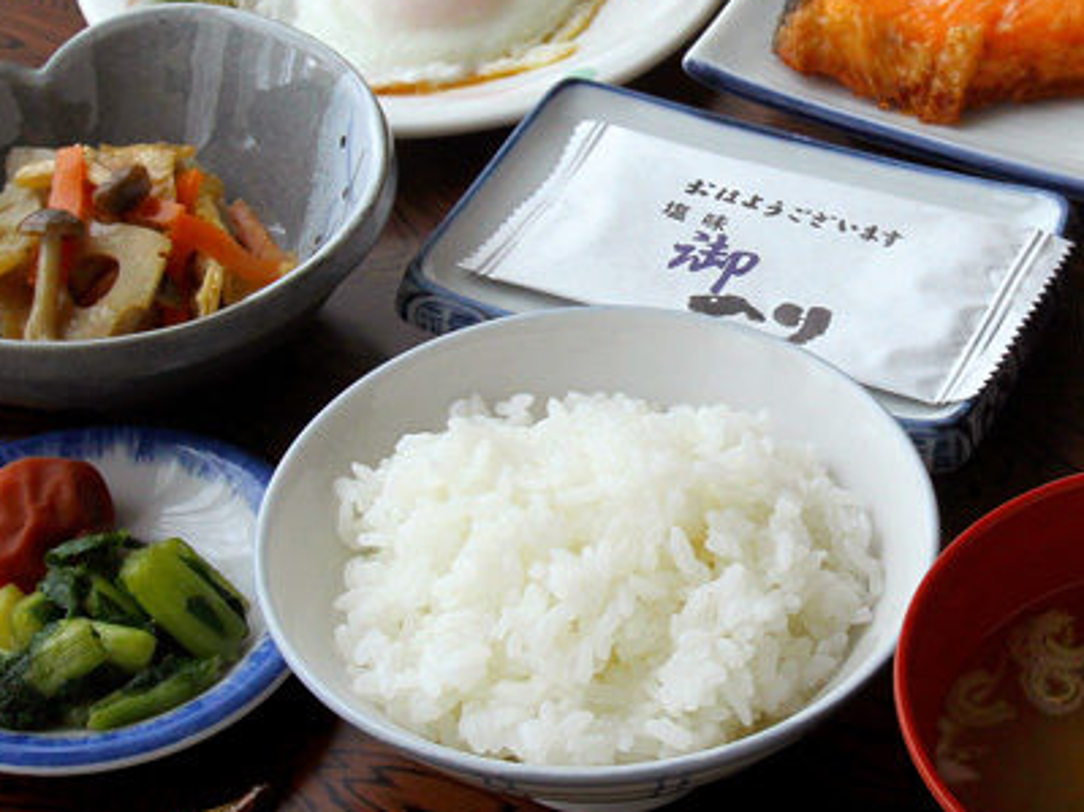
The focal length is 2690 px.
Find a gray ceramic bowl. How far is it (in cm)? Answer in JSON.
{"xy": [91, 99], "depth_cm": 60.1}
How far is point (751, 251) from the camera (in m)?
0.582
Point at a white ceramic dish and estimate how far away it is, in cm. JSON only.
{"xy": [1074, 123], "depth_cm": 63.1}
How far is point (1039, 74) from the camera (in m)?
0.629
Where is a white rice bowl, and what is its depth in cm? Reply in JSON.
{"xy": [561, 373], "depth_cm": 52.7}
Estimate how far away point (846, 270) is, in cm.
57.6
